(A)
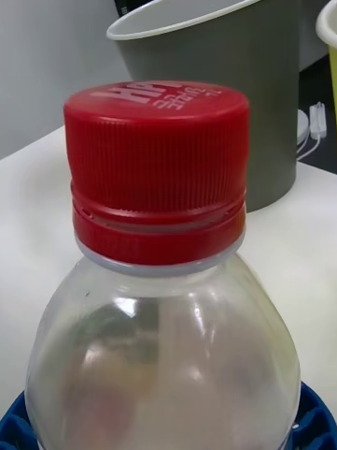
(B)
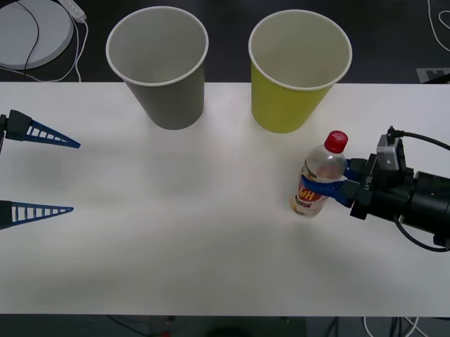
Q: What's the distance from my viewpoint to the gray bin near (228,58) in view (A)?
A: 335 millimetres.
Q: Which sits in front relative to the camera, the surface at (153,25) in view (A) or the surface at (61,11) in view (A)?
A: The surface at (153,25) in view (A).
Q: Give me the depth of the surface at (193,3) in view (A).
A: 478 millimetres.
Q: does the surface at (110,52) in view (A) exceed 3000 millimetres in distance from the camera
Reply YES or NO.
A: NO.
